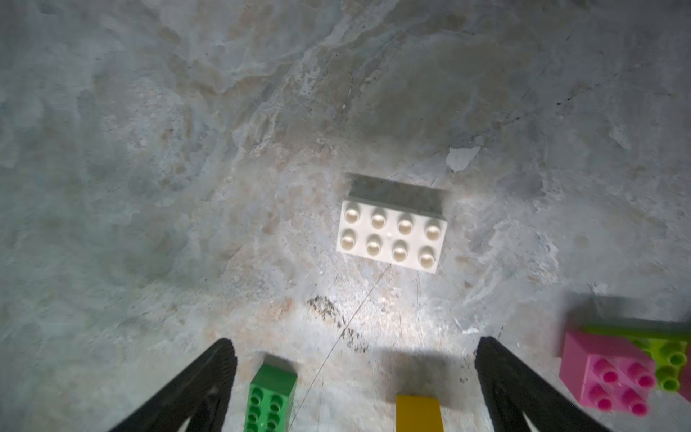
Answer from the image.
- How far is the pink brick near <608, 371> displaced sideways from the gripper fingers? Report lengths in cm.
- 13.8 centimeters right, roughly.
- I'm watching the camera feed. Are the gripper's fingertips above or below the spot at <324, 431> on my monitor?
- In the image, the gripper's fingertips are above the spot at <324, 431>.
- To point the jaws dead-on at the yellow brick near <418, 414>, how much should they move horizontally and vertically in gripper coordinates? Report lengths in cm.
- It's 4.7 centimeters right and 11.0 centimeters down in the gripper's frame.
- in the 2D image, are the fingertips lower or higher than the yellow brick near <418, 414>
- In the 2D image, the fingertips appear higher than the yellow brick near <418, 414>.
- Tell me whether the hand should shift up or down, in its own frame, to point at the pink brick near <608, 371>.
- In the gripper frame, the vertical direction toward the pink brick near <608, 371> is down.
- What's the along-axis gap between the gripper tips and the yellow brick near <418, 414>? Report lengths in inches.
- Around 1.3 inches to go.
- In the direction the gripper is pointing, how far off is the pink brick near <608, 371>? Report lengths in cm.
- 2.0 centimeters more.
